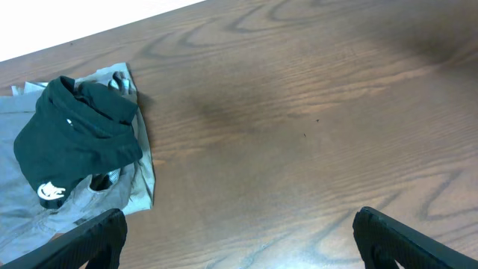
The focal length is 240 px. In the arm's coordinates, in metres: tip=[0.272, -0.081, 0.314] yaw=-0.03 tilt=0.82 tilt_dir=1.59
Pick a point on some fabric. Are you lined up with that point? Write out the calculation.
Fabric: pixel (75, 141)
Spot straight below the gripper: (248, 225)
Offset right in the picture ≈ -0.253 m
Offset up in the picture ≈ 0.111 m
Picture right, in the arm's axes = (cos(yaw), sin(yaw)) = (cos(-0.03), sin(-0.03)) = (1.000, -0.030)
Picture up, in the arm's axes = (-sin(yaw), cos(yaw)) = (0.030, 1.000)
Move = offset right × picture right + offset up × picture up = -0.253 × (1.000, -0.030) + 0.111 × (0.030, 1.000) = (-0.250, 0.119) m
Target = tip + move = (0.272, -0.081) + (-0.250, 0.119) = (0.022, 0.038) m
Length of the move = √((-0.250)² + 0.119²) = 0.277 m
Lined up (within 0.02 m)? 0.277 ≥ 0.02, so no
